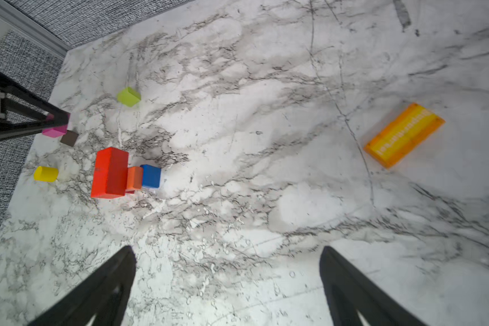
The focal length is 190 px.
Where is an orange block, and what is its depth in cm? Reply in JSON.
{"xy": [134, 178], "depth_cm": 26.5}
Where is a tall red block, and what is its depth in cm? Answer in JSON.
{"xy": [111, 173], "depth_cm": 25.0}
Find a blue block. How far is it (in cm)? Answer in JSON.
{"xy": [151, 176], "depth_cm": 28.8}
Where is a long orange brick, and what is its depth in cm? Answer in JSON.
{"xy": [403, 135], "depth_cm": 17.6}
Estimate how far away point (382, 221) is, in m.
0.176
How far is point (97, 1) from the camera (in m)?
0.480
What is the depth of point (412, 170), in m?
0.178
